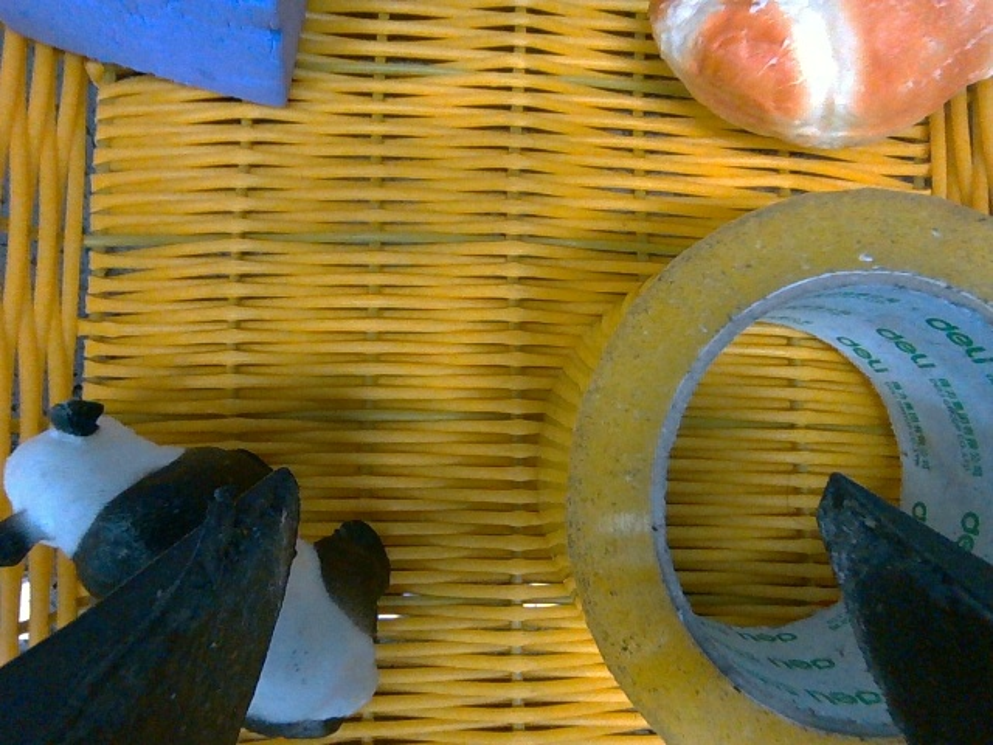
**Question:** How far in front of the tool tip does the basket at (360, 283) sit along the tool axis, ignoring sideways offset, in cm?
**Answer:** 6.4

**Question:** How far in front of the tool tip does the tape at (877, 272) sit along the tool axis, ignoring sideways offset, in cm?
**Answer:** 2.5

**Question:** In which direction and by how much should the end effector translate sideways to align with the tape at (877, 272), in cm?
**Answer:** right 5.8

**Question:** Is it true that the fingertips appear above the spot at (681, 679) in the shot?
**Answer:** yes

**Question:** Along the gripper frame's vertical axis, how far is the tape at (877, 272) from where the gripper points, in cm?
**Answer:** up 2.9

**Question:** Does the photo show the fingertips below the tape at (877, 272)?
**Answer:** yes

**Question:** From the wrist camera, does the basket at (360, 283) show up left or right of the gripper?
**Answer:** left

